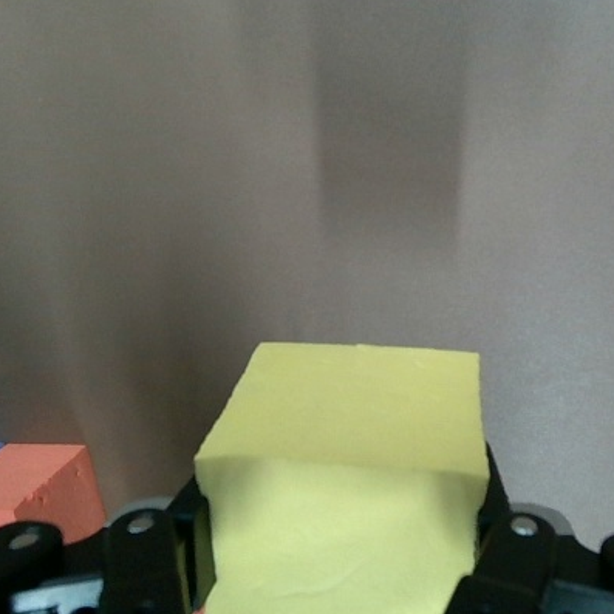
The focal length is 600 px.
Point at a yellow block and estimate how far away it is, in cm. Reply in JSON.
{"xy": [341, 464], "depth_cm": 12.2}
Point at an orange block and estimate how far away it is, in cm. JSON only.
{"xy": [31, 480], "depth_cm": 33.9}
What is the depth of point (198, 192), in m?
0.31
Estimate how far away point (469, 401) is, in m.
0.15
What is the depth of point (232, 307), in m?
0.33
